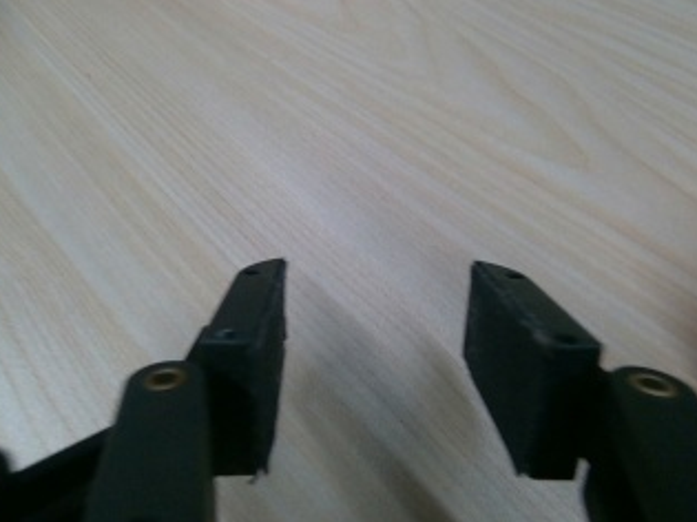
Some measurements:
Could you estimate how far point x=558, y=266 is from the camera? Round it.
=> 13 centimetres
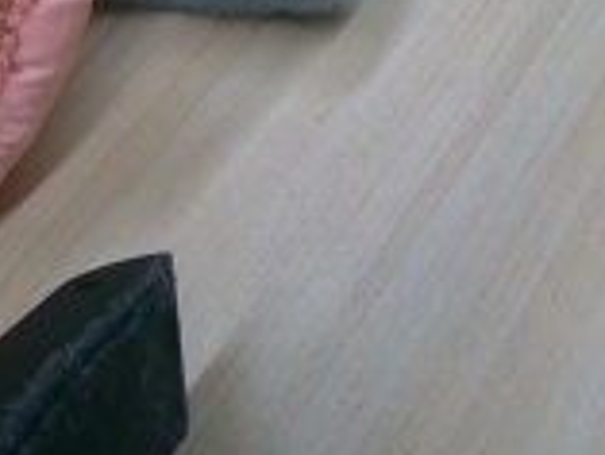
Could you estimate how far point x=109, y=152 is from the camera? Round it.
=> 13 centimetres
